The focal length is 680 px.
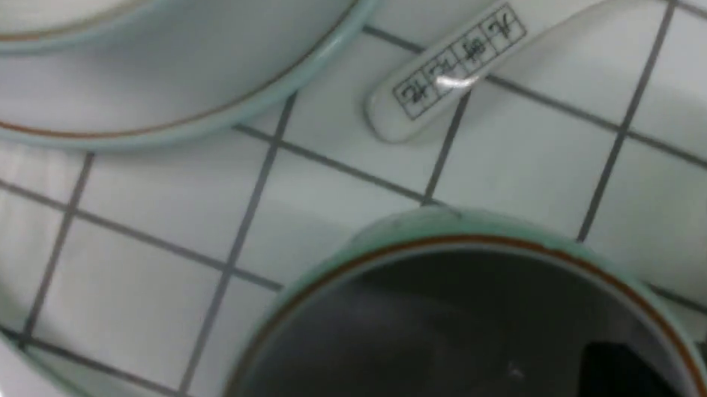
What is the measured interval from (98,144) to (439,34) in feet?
0.33

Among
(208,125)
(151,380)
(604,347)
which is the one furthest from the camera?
(151,380)

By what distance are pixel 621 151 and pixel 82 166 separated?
161mm

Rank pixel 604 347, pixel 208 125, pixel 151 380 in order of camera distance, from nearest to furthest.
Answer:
pixel 604 347, pixel 208 125, pixel 151 380

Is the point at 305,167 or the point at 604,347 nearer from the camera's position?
the point at 604,347

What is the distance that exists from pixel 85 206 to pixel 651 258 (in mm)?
171

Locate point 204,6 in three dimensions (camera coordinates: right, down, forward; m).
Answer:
(-0.041, -0.053, 0.195)

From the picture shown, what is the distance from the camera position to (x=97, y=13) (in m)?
0.16

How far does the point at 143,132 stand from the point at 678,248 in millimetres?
161

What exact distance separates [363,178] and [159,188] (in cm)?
6.1

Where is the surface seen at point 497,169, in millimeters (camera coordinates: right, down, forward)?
(44, -9, 205)

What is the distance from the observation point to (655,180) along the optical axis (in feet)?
0.67

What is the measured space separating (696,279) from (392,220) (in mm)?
96

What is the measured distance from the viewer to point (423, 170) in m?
0.20

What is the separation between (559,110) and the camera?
0.668ft

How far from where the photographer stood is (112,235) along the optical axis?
0.684ft

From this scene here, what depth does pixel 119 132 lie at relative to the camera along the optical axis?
190 mm

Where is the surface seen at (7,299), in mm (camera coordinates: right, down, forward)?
(-102, 30, 209)

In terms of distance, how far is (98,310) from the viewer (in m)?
0.21

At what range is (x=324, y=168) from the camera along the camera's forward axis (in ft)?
0.68

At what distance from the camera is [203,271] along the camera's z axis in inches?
8.18

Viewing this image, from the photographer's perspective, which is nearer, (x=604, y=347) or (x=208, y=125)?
(x=604, y=347)
